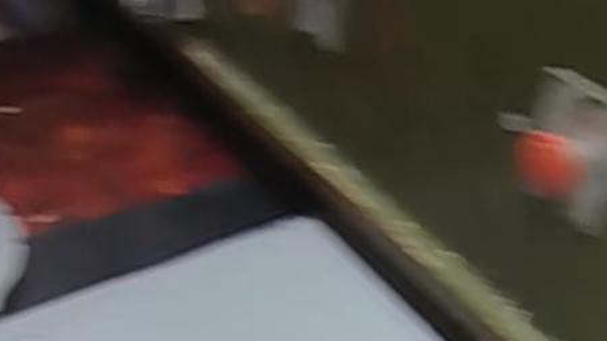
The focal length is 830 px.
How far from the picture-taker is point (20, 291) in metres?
0.667

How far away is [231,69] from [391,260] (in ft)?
0.905

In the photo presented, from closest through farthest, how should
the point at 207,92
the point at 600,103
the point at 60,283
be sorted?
the point at 600,103
the point at 60,283
the point at 207,92

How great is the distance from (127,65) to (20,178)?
0.783 ft

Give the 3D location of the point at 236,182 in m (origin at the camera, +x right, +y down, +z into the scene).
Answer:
(-0.067, 0.011, 0.838)

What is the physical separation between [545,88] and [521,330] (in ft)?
0.581

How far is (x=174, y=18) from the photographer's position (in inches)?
33.68

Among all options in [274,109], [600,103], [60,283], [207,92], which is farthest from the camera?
[207,92]

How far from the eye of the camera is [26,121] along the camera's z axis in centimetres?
90.3

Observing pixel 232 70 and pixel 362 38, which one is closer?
pixel 362 38

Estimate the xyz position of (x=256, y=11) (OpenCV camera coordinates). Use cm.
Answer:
(-4.7, -16.2, 83.2)

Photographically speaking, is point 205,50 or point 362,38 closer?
point 362,38

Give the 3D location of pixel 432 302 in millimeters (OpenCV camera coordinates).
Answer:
(97, 98, 633)

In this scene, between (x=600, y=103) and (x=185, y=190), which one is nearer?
(x=600, y=103)

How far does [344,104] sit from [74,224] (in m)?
0.272

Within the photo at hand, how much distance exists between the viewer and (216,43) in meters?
0.843

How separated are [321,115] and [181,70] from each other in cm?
21.2

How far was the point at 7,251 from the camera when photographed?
0.686m

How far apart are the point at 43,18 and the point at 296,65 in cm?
70.1

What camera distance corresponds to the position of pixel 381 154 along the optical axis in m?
0.728

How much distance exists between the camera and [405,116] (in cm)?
69.7

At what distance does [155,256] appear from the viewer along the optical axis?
716mm

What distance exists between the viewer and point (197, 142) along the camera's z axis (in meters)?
0.892
